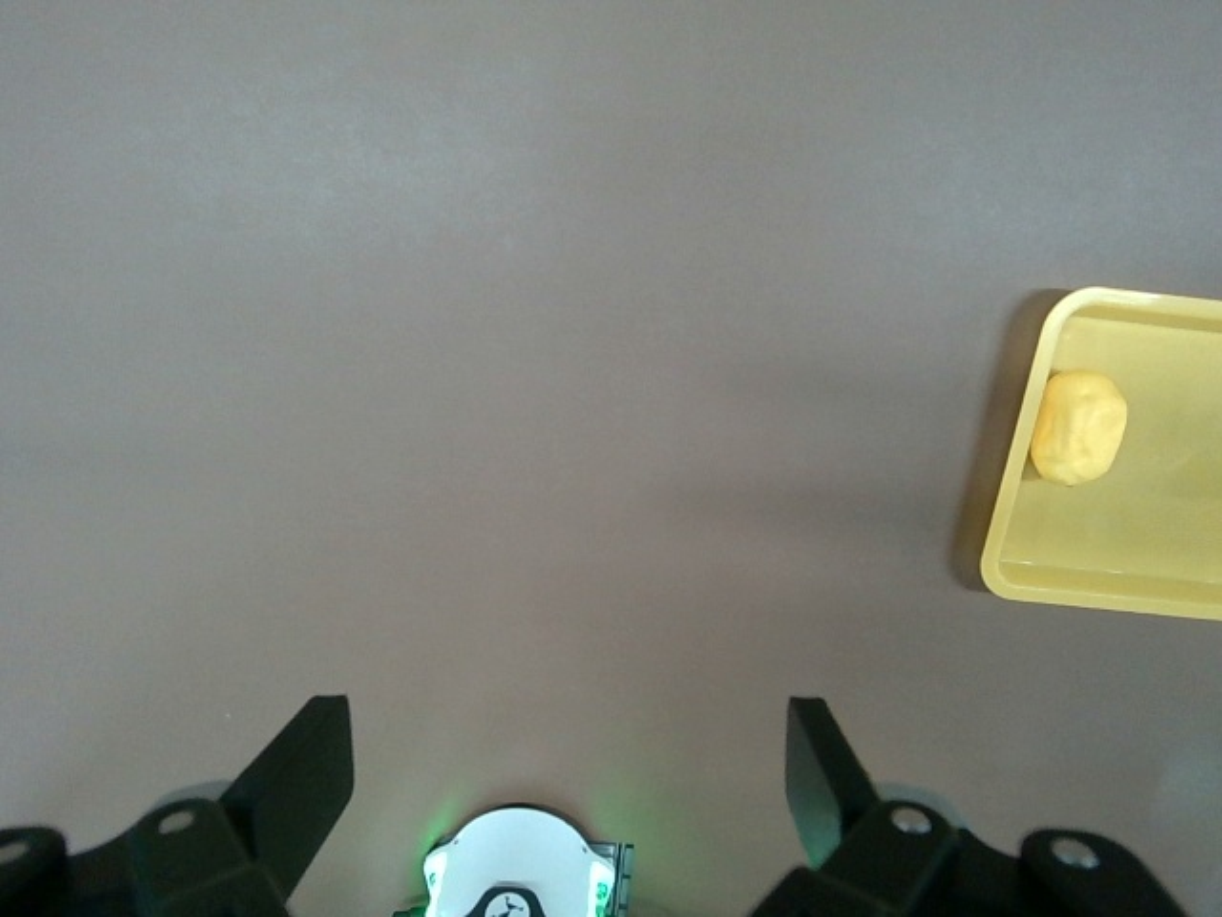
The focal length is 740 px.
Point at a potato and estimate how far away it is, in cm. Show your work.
Position in the image: (1083, 409)
Opposite edges: (1065, 485), (1093, 372)
Apparent span = √((1093 − 1065)² + (485 − 372)²) = 116 px
Real span ≈ 9.0 cm
Distance from the camera = focal length × real span ÷ apparent span = 740 × 9.0 ÷ 116 = 57.4 cm
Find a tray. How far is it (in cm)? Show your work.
Position in the image: (1131, 539)
Opposite edges: (1099, 606), (1129, 291)
Apparent span = √((1129 − 1099)² + (606 − 291)²) = 316 px
Real span ≈ 26.7 cm
Distance from the camera = focal length × real span ÷ apparent span = 740 × 26.7 ÷ 316 = 62.5 cm
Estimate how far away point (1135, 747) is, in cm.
68.9
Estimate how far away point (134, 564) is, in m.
0.659
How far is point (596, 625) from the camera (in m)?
0.666
